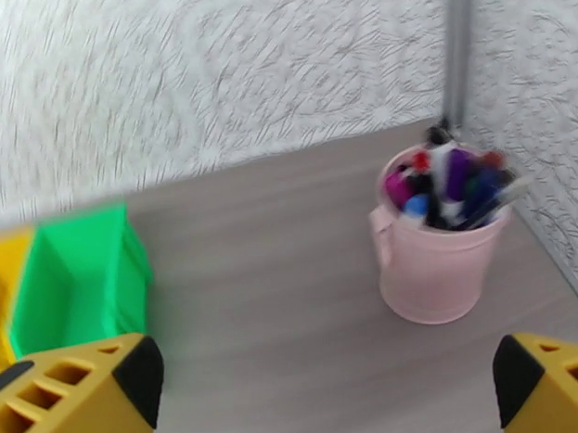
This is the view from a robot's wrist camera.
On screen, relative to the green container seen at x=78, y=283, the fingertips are lower.
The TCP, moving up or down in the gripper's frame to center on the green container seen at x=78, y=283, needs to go 18cm down.
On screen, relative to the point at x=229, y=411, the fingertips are higher.
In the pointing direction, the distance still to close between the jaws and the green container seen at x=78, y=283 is 19cm.
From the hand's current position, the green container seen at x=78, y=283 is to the left.
